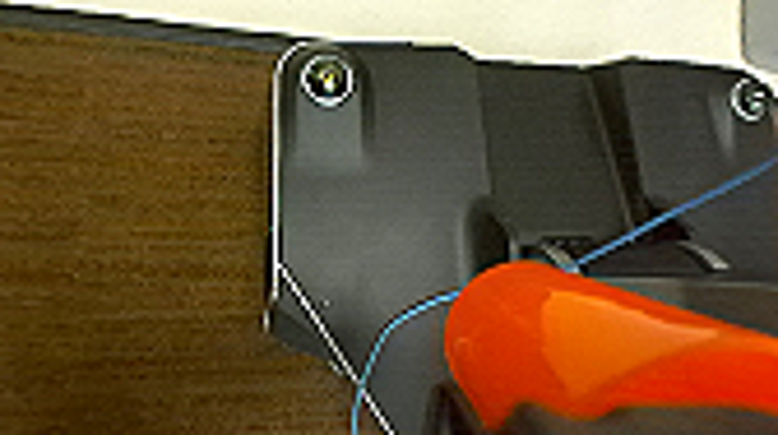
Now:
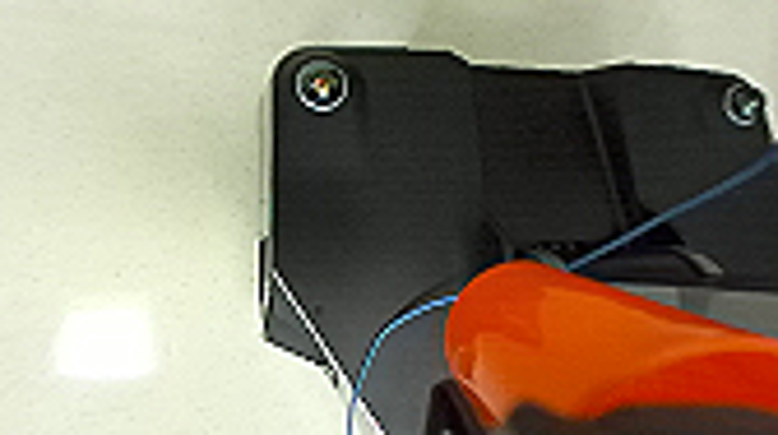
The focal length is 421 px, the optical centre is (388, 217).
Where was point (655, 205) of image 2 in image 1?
[662, 201]
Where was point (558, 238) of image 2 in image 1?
[564, 233]
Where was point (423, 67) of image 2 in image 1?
[429, 62]
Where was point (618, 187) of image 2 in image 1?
[624, 182]
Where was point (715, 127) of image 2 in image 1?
[722, 122]
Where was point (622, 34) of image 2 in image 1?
[630, 29]
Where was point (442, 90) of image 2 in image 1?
[447, 85]
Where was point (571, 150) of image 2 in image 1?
[577, 145]
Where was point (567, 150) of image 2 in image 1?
[573, 145]
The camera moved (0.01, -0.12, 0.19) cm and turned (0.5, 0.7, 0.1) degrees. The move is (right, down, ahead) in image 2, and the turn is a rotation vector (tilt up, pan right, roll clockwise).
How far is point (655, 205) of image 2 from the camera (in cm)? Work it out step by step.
Match in image 1: (662, 201)
Lens distortion: small
With the camera's turn undone = (662, 201) rotated by (-0.5, -0.7, -0.1) degrees = (655, 204)
Disparity in y = 204 - 205 = -1 px, too small to triangulate
Estimated depth ≈ 49.3 cm
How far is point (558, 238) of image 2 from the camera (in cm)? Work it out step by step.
Match in image 1: (564, 233)
Lens distortion: small
With the camera's turn undone = (564, 233) rotated by (-0.5, -0.7, -0.1) degrees = (558, 236)
Disparity in y = 236 - 238 = -2 px, too small to triangulate
Estimated depth ≈ 49.5 cm
